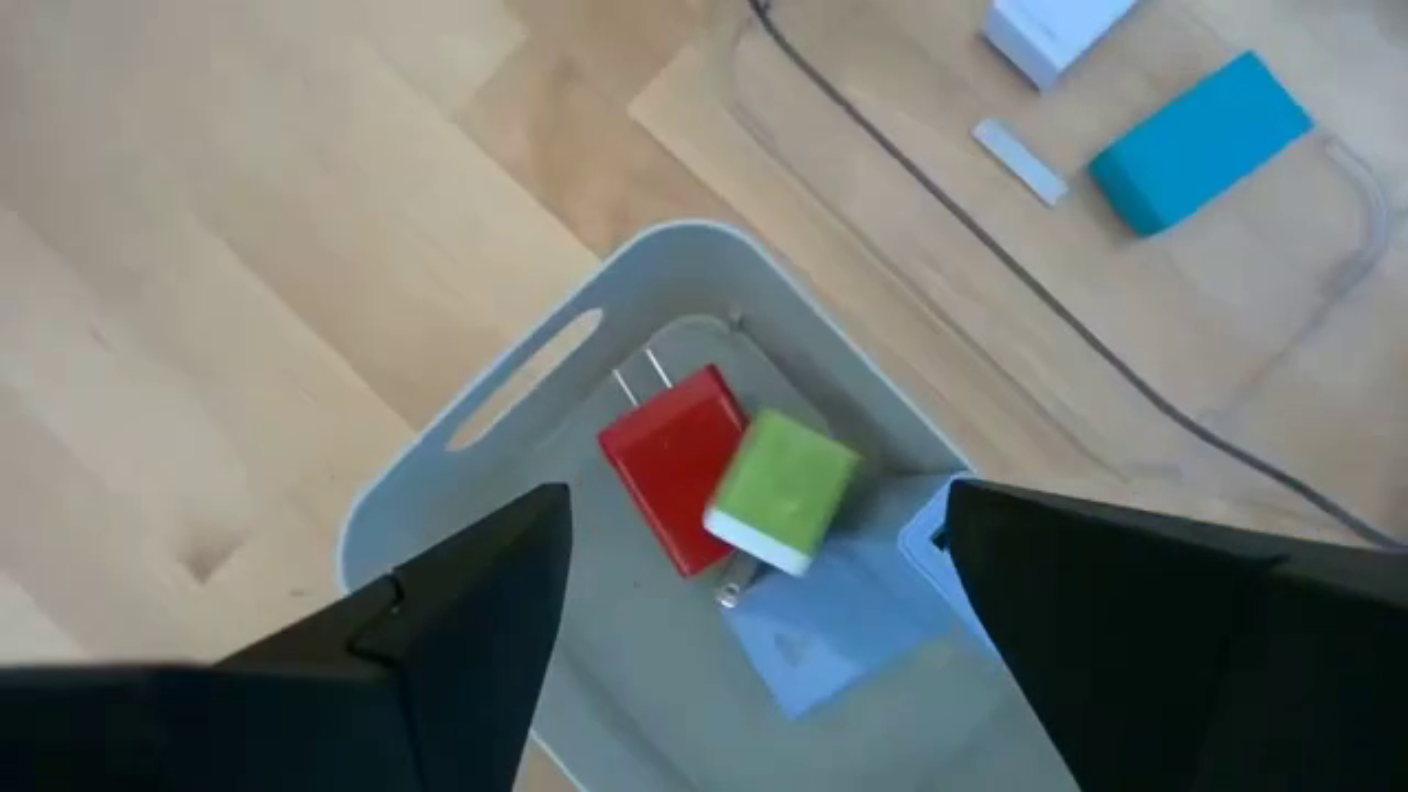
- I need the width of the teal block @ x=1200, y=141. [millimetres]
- 35 mm
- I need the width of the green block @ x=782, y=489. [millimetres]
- 31 mm
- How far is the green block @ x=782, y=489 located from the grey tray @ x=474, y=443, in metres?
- 0.091 m
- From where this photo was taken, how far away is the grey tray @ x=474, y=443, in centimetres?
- 20.9 cm
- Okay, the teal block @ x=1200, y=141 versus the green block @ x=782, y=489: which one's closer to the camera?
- The green block
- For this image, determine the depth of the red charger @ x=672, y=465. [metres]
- 0.228 m
